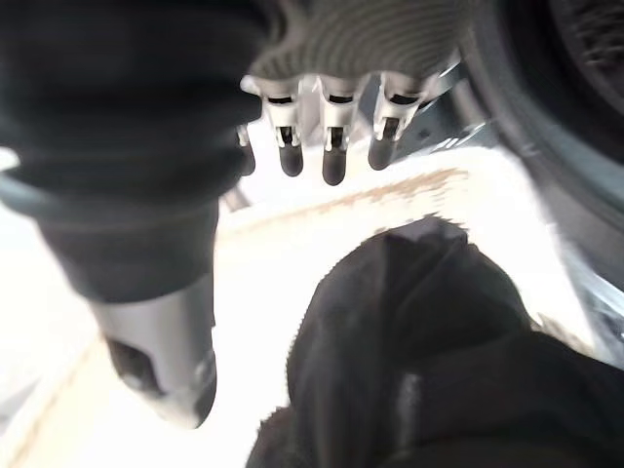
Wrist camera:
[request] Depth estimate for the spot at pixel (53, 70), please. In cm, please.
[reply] 4.2
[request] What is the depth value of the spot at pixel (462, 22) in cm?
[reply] 7.6
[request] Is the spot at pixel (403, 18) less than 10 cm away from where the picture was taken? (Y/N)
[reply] Y
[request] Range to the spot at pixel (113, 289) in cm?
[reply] 7.0
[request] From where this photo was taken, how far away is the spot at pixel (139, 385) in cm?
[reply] 8.9
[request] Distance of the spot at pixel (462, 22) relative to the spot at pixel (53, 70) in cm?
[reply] 8.8
